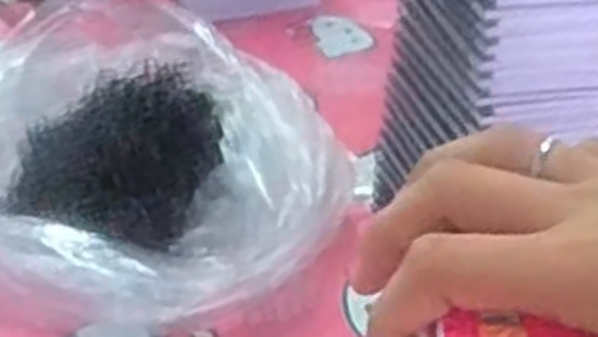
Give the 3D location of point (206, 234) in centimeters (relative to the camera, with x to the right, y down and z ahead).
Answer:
(-6.2, 4.4, 72.0)

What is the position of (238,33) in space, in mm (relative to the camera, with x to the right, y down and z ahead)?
(-58, -132, 1058)

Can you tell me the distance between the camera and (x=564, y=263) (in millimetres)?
272

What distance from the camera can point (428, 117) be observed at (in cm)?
69.6

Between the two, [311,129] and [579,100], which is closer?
[579,100]

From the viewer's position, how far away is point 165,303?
26.71 inches

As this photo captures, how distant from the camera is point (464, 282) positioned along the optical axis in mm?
280

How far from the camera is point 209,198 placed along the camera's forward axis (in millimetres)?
730

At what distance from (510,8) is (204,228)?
26.3 cm

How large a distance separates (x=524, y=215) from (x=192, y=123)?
481 mm

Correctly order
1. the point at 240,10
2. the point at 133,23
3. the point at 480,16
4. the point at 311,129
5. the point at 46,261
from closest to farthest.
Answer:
the point at 480,16 < the point at 46,261 < the point at 311,129 < the point at 133,23 < the point at 240,10

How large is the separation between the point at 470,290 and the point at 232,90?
18.78 inches

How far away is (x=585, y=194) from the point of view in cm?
29.4

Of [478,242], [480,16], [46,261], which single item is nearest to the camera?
[478,242]

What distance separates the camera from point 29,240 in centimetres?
68.4

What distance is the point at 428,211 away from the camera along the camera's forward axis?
312 mm

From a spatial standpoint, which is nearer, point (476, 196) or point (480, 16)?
point (476, 196)

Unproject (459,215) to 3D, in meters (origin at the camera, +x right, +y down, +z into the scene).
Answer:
(0.046, 0.013, 0.305)

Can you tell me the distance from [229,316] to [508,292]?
44.7 cm

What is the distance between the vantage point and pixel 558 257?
0.896 feet

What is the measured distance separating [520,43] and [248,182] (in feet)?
0.660

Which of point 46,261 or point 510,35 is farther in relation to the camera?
point 46,261

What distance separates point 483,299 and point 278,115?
1.542ft
